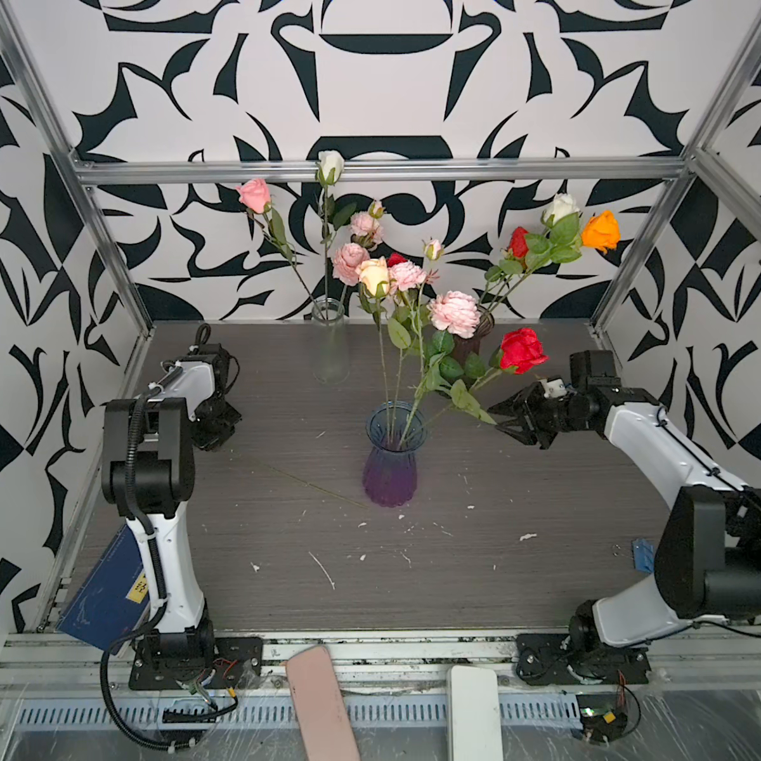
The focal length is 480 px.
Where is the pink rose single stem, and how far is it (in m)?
(273, 224), 0.891 m
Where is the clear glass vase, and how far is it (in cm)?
(330, 336), 104.7 cm
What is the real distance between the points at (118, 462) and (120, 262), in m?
0.72
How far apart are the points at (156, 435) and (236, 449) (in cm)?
45.3
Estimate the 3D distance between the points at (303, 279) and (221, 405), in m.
0.30
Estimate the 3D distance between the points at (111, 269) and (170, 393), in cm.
65.1
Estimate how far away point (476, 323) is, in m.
0.70
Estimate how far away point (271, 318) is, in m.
1.28
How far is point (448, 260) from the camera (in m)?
1.15
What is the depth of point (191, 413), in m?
0.69
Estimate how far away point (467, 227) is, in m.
1.09
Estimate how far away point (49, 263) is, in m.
0.92
